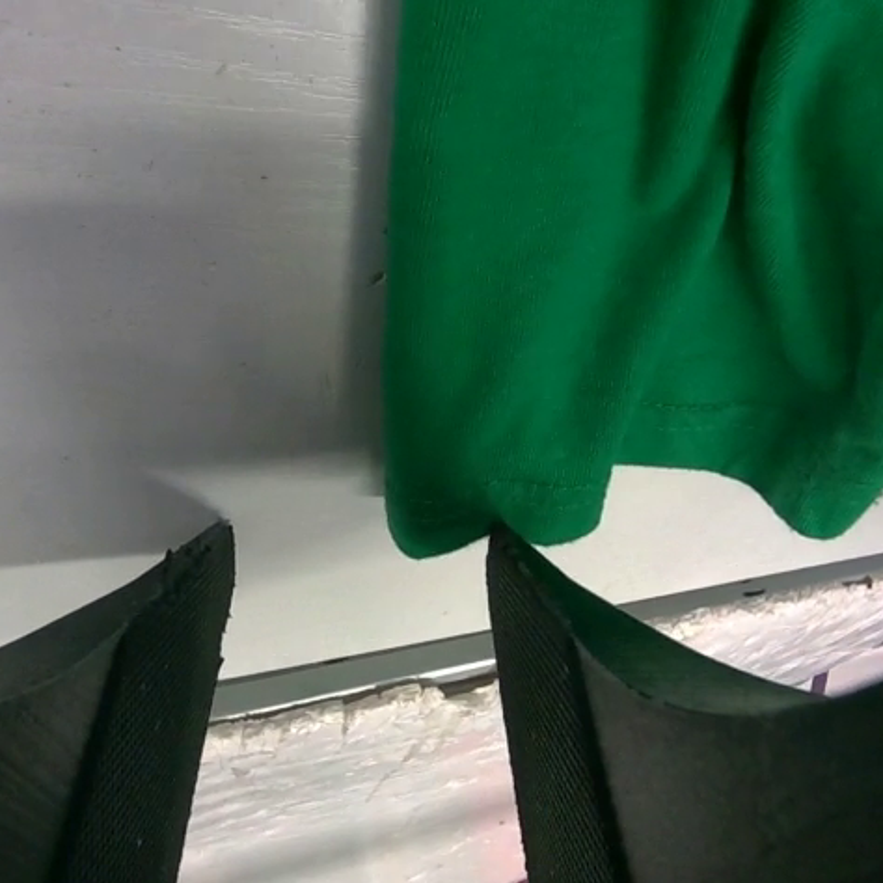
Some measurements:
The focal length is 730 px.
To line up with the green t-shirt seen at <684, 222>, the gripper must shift right.
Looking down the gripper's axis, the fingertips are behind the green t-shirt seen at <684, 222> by 0.6 in.
